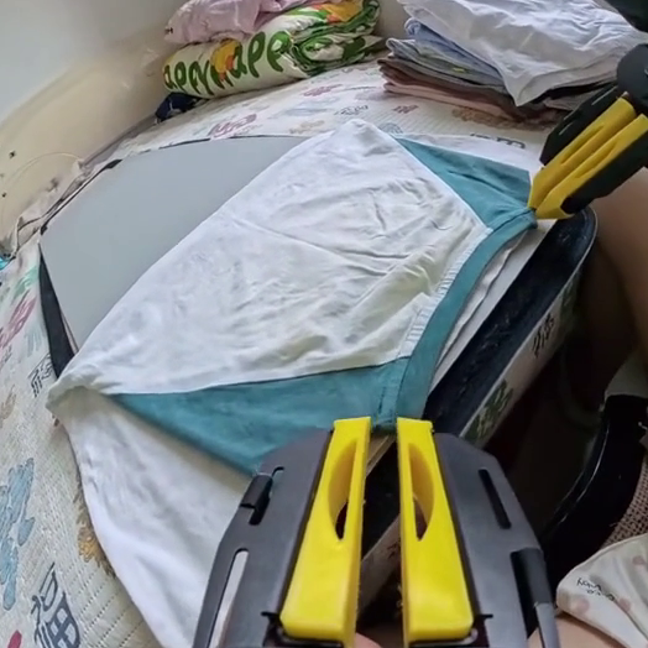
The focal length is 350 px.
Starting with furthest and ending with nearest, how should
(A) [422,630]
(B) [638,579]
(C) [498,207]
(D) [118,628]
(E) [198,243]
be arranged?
(E) [198,243] → (C) [498,207] → (D) [118,628] → (B) [638,579] → (A) [422,630]

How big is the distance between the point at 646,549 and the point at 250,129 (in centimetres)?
107.3

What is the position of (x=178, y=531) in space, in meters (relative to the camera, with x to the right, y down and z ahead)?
(-0.118, 0.148, 0.224)

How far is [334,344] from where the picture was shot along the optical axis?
278 millimetres

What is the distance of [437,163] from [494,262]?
21.1cm

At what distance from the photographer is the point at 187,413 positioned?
27.8 cm

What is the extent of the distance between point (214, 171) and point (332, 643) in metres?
0.738

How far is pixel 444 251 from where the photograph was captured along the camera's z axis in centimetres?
30.2

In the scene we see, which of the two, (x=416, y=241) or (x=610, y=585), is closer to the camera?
(x=610, y=585)

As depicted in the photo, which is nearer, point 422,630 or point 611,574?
point 422,630

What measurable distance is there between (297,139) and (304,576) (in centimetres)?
68.8

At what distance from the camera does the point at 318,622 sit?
0.050 meters

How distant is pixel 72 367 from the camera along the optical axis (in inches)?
14.72

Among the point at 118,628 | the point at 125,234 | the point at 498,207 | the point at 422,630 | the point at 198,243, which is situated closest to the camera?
the point at 422,630

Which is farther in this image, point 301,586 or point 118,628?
point 118,628

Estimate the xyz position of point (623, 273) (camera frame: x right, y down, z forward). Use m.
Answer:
(0.376, -0.091, 0.348)

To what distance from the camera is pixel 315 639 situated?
4.9 centimetres

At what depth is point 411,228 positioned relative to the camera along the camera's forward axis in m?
0.348

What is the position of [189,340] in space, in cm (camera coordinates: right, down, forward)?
(-13.5, 1.2, 34.4)

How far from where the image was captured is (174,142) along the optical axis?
1.122m

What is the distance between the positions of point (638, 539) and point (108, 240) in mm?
948

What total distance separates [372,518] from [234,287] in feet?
0.892

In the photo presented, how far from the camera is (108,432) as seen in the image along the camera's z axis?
32.0 centimetres
